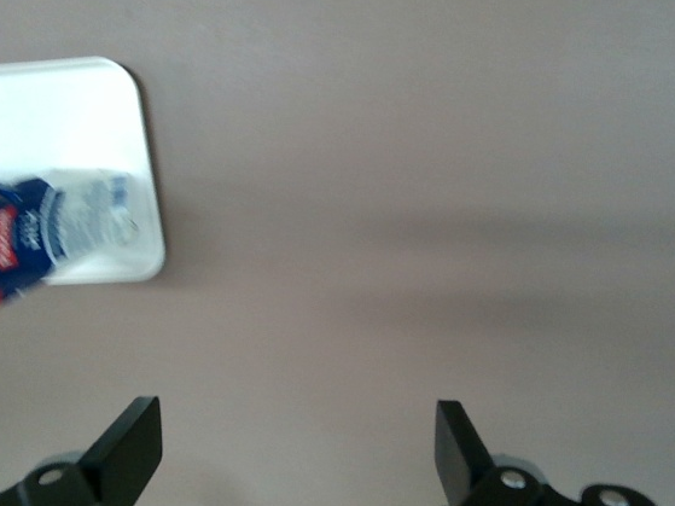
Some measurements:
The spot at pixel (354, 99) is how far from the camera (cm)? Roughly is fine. approximately 44 centimeters
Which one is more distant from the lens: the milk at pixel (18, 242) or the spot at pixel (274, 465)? the spot at pixel (274, 465)
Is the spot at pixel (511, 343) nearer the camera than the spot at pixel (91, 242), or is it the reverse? the spot at pixel (91, 242)
